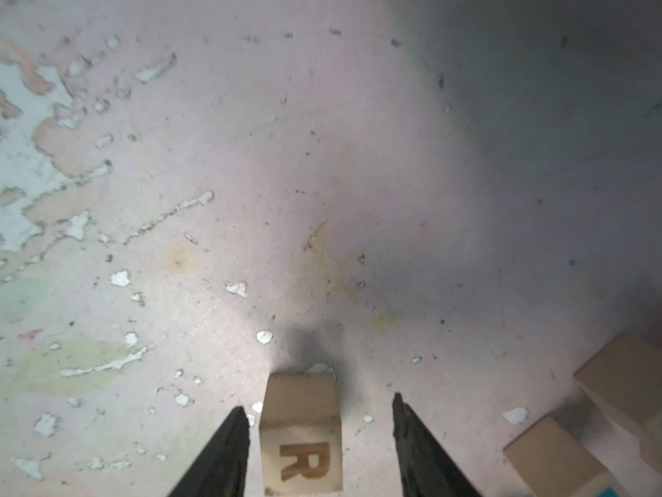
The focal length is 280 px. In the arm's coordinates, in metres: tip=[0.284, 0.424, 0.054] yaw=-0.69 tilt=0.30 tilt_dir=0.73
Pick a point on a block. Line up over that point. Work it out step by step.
Block: at (300, 416)
Where the gripper would land: (313, 384)
Gap right in the image ≈ -0.006 m
Gap up in the image ≈ -0.005 m
Image right, in the arm's axes = (cos(yaw), sin(yaw)) = (cos(-0.69), sin(-0.69)) = (0.771, -0.637)
Image up, in the arm's axes = (-sin(yaw), cos(yaw)) = (0.637, 0.771)
Move = gap right × image right + gap up × image up = -0.006 × (0.771, -0.637) + (-0.005) × (0.637, 0.771) = (-0.008, 0.000) m
Goal = tip + move = (0.284, 0.424) + (-0.008, 0.000) = (0.276, 0.424) m
Length of the move = √((-0.008)² + 0.000²) = 0.008 m
Lined up to begin with (within 0.02 m)? 0.008 < 0.02, so yes
